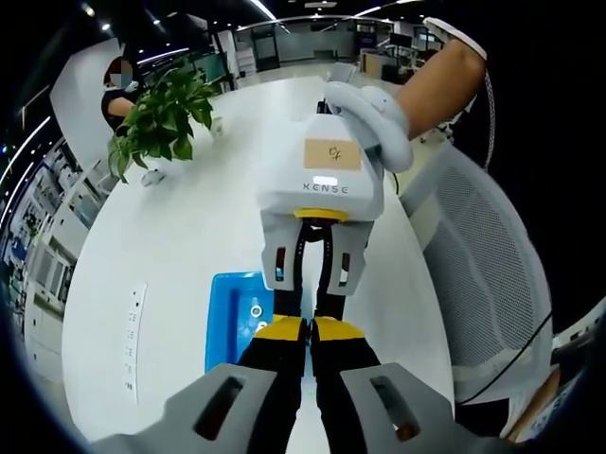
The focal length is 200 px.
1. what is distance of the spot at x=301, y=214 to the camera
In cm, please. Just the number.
9.4
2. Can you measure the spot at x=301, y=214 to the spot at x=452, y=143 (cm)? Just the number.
35.0
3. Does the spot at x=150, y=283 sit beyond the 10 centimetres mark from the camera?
yes
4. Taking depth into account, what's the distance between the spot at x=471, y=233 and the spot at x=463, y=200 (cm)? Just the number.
5.8
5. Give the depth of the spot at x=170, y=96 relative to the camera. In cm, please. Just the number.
37.3
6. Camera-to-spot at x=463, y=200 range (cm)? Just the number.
27.0
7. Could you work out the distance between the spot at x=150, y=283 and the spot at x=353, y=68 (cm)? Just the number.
121.5
